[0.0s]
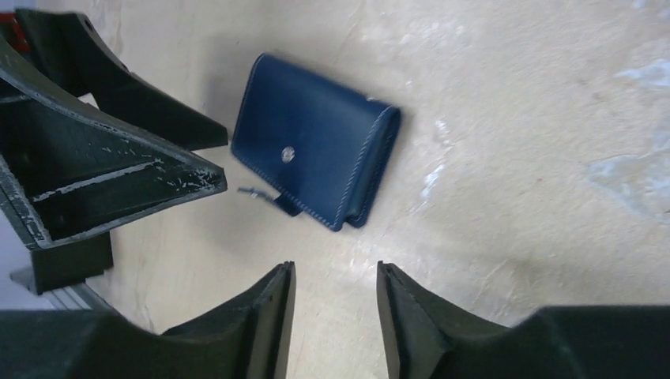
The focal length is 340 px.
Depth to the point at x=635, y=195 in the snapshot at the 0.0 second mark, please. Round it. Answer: 0.13 meters
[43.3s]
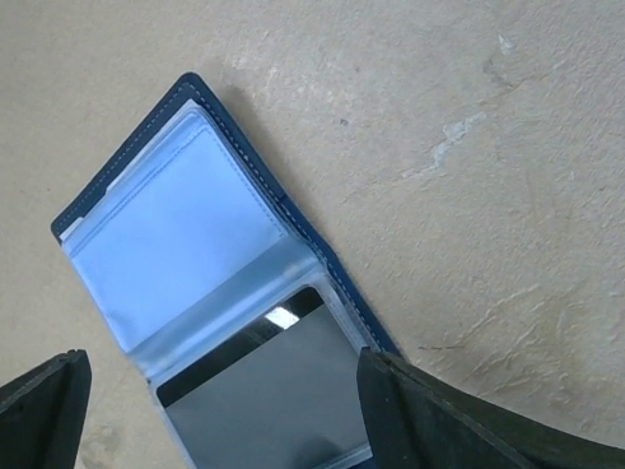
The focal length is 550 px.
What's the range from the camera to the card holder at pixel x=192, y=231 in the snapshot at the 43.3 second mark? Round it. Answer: 0.20 meters
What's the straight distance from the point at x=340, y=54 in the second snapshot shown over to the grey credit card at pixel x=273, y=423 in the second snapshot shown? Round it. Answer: 0.13 meters
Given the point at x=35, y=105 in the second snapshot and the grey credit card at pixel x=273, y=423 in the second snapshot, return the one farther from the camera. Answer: The point at x=35, y=105 in the second snapshot
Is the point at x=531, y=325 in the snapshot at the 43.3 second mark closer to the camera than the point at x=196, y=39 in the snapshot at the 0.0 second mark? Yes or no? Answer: Yes
